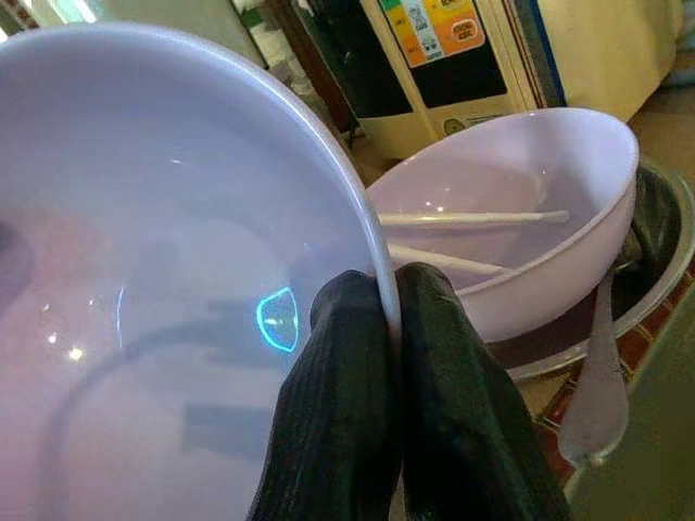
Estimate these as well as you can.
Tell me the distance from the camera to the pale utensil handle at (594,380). 0.128 m
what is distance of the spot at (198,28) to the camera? 0.305 m
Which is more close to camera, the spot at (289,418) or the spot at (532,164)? The spot at (289,418)
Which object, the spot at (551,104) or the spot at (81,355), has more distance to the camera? The spot at (551,104)
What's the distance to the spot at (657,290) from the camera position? 0.151 m
